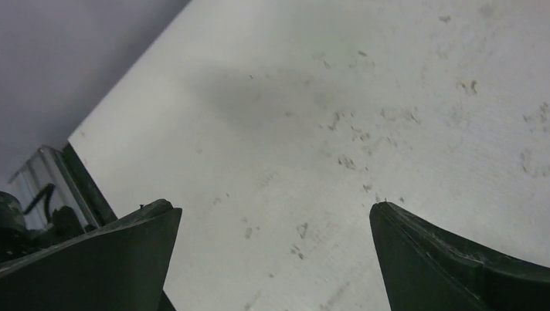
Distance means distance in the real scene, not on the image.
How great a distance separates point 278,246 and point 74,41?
51.2 centimetres

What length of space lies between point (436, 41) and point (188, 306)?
0.376 meters

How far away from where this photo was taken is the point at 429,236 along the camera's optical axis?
3.82 inches

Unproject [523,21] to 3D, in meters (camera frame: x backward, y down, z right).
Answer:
(-0.318, -0.129, 0.238)

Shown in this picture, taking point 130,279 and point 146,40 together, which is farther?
point 146,40

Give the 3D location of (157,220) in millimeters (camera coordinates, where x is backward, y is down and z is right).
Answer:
(-126, 24, -44)

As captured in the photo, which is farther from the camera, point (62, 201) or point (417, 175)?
point (62, 201)

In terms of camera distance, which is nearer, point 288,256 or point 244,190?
point 288,256

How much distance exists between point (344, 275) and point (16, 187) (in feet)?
1.985

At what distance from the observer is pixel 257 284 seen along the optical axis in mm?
314

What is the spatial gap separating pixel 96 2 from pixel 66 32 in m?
0.072

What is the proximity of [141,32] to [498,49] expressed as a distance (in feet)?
1.912

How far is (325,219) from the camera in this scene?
314 mm

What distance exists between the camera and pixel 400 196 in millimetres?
293

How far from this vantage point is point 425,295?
0.309 feet

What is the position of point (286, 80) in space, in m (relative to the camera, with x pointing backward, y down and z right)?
(-0.423, -0.094, 0.014)

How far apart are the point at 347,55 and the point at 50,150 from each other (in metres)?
0.544

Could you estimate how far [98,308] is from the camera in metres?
0.084

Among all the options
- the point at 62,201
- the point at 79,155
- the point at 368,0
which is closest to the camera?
the point at 368,0

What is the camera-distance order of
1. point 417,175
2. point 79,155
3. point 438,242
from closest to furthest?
1. point 438,242
2. point 417,175
3. point 79,155

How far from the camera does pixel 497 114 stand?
0.288 metres

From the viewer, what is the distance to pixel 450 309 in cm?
8.0

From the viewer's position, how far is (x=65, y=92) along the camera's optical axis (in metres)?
0.603
